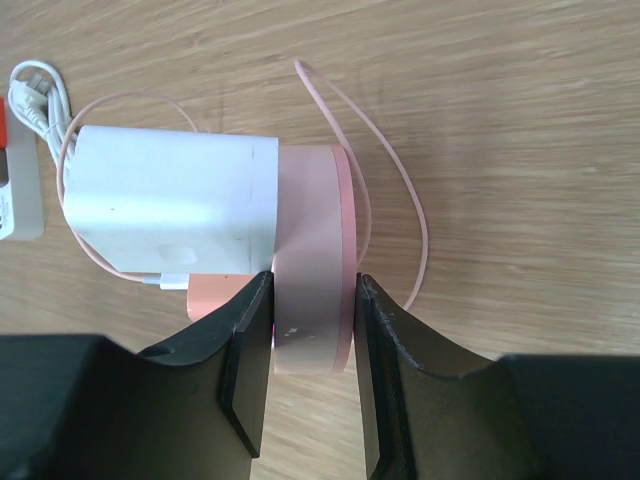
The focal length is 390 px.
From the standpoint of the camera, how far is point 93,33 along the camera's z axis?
40.3cm

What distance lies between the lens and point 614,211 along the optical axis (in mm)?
177

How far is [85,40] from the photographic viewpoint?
0.411 meters

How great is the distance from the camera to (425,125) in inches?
8.77

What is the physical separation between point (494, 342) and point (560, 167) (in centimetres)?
9.3

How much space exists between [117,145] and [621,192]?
0.205 m

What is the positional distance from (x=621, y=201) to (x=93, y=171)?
0.210 meters

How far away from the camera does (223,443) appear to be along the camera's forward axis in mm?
68

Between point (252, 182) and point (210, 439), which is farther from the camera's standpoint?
point (252, 182)

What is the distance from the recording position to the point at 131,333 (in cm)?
36.3

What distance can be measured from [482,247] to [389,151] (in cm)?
7.7

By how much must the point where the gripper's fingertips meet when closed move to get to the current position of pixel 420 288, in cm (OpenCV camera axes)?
(5.9, 1.0, 7.4)

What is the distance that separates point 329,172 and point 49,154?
0.456 meters

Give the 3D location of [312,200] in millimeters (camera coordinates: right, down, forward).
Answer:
(-3, -13, 127)

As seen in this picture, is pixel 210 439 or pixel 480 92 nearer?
pixel 210 439

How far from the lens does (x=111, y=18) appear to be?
15.26 inches

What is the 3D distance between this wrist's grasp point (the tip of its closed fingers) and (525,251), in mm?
115

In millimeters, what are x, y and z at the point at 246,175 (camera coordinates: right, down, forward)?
(-22, -19, 116)

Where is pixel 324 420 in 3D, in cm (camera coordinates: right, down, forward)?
(0.2, 11.8, 25.5)

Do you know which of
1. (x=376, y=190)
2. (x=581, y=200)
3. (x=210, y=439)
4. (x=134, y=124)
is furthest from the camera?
(x=134, y=124)

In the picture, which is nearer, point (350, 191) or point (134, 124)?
point (350, 191)

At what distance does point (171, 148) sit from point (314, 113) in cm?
16.2

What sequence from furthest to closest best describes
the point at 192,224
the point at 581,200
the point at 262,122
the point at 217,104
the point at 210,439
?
the point at 217,104 > the point at 262,122 > the point at 581,200 > the point at 192,224 > the point at 210,439

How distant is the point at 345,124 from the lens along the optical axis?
0.249 metres

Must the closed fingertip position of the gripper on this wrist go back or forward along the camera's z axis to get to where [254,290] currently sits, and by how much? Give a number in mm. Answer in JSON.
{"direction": "back", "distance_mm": 24}

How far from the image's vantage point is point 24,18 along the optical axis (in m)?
0.485

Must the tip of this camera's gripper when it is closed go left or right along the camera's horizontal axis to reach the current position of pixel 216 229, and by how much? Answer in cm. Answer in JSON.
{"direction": "left", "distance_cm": 2.8}
